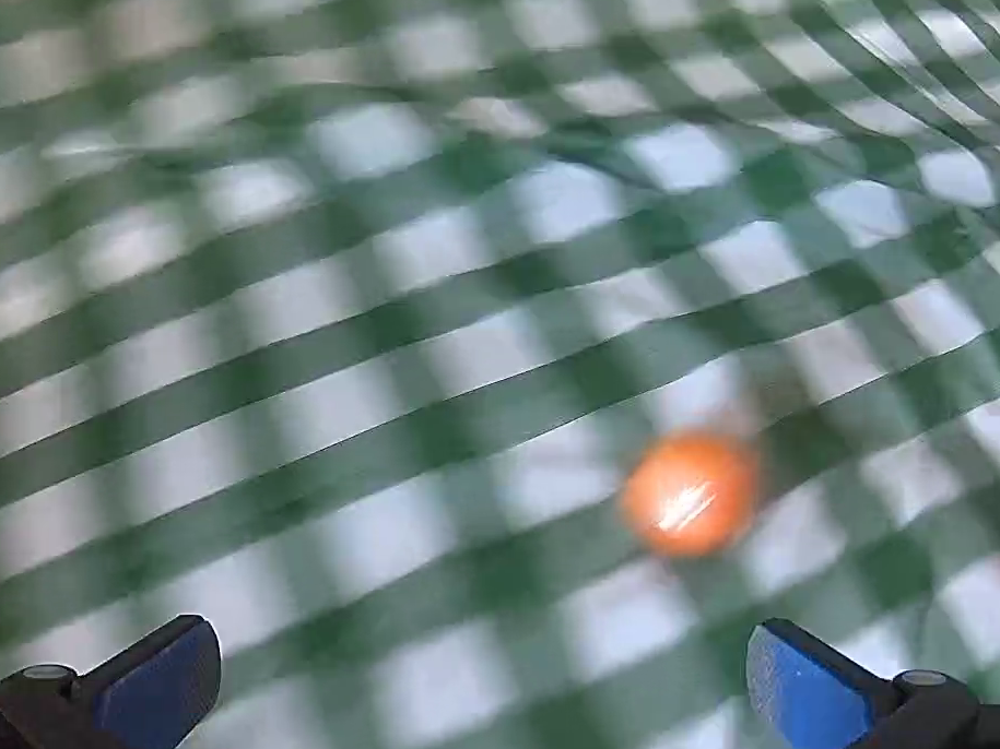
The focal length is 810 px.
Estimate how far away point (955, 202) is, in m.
0.316
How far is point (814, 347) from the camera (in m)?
0.302
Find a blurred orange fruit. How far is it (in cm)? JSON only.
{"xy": [691, 492], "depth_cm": 24.9}
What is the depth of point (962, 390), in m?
0.287
